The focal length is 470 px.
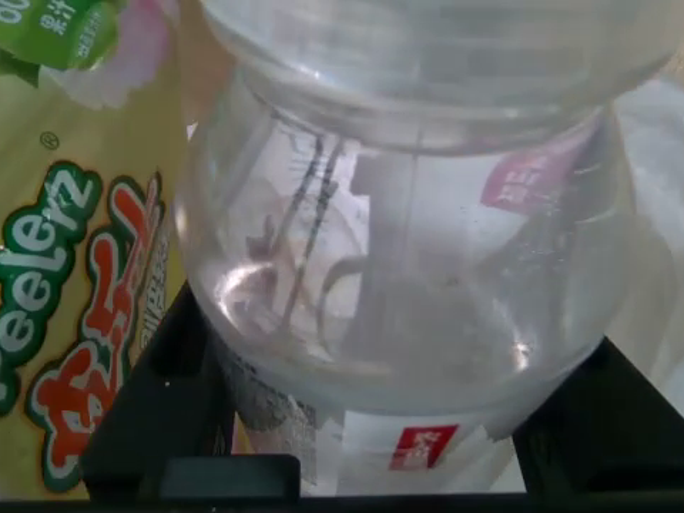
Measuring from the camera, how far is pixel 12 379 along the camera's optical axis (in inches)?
3.14

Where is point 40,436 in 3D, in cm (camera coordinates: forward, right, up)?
(8.5, -5.8, -3.5)

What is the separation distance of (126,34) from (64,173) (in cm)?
4.3

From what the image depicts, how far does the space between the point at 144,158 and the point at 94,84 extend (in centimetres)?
2.0

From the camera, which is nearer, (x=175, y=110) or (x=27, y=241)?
(x=27, y=241)

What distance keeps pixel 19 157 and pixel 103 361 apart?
4.8cm

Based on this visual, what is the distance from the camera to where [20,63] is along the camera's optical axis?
0.091 meters

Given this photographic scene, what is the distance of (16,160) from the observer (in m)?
0.086

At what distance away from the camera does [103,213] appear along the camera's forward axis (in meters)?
0.101

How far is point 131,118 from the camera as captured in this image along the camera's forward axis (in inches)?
4.36

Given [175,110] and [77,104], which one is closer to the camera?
[77,104]

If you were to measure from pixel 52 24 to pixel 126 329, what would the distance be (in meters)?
0.072

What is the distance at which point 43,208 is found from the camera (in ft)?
0.291

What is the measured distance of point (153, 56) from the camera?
4.70 inches

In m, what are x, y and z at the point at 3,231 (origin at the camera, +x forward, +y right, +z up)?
(0.082, -0.063, 0.005)

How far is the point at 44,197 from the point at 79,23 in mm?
45

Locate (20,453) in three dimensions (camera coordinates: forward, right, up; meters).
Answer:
(0.080, -0.058, -0.036)

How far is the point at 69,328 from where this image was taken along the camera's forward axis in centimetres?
9.2

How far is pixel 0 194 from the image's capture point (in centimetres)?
8.3

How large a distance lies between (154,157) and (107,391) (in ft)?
0.196
